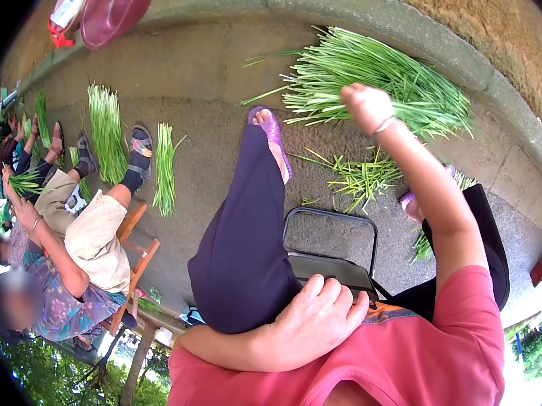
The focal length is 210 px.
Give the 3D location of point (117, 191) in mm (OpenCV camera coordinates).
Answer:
(-505, -38, 545)

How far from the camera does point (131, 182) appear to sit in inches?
23.90

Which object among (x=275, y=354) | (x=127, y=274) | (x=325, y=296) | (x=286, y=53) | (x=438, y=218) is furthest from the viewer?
(x=127, y=274)

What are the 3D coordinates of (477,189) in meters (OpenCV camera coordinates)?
(0.443, -0.031, 0.281)

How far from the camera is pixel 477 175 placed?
0.445 metres

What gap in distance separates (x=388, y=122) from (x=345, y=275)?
43.0 centimetres

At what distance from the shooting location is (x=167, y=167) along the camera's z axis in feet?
2.239

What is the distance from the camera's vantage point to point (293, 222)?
2.376 feet

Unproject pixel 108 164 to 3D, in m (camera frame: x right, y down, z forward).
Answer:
(-0.729, -0.171, 0.707)

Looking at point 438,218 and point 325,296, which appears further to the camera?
point 438,218

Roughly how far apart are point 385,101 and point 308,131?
0.276 m

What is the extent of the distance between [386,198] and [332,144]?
254mm

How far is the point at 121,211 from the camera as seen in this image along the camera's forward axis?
0.537m

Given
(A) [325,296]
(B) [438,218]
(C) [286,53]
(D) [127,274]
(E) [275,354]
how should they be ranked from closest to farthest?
(E) [275,354] < (A) [325,296] < (B) [438,218] < (C) [286,53] < (D) [127,274]

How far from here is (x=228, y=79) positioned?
478 millimetres

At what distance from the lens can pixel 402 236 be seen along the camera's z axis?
670 millimetres

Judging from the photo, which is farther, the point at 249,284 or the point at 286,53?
the point at 286,53

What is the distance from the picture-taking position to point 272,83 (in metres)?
0.470

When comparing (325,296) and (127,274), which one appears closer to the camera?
(325,296)

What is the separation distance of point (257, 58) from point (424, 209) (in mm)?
499

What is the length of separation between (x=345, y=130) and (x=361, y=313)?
1.512 feet

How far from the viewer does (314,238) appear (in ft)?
2.471

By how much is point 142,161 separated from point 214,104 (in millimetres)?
349
